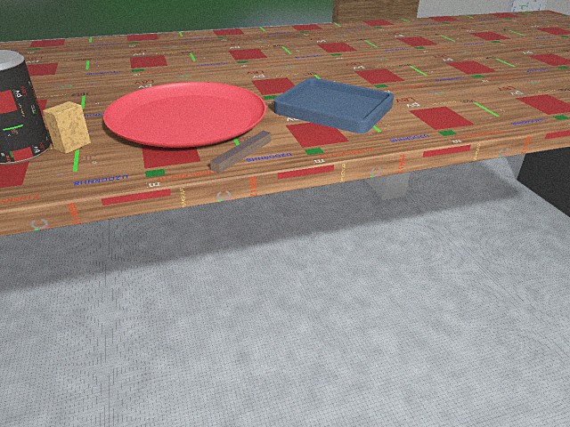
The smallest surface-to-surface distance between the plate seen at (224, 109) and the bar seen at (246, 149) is 0.011 m.
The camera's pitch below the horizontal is 35°.
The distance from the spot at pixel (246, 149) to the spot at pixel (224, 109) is 0.138 m.
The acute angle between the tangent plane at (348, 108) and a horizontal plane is 0°.
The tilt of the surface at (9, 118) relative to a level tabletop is 90°.
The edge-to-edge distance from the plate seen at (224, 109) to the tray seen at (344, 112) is 0.015 m.
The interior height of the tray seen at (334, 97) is 0.011 m.
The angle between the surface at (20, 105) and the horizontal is 90°.
